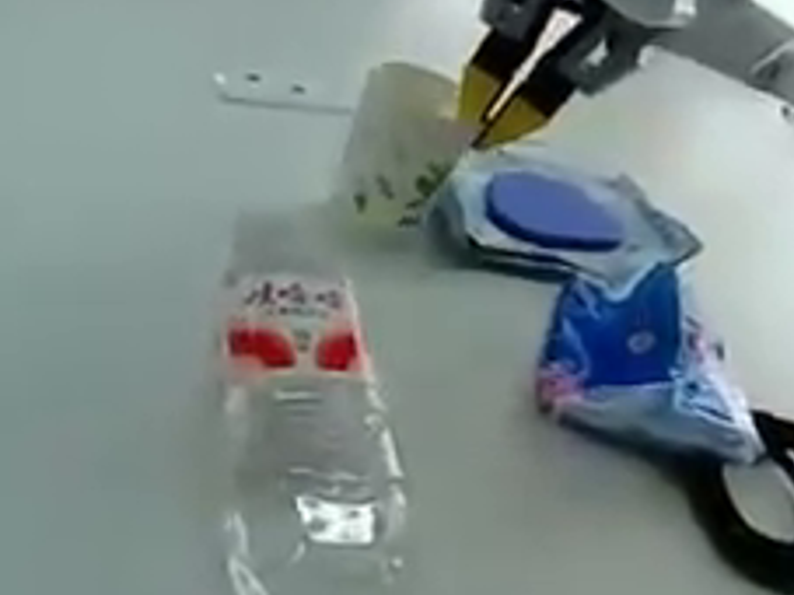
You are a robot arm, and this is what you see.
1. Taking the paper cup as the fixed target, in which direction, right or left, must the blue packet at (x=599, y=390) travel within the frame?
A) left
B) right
A
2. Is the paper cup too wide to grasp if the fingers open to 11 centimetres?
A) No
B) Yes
A
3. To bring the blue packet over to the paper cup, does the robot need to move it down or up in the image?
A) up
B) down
A
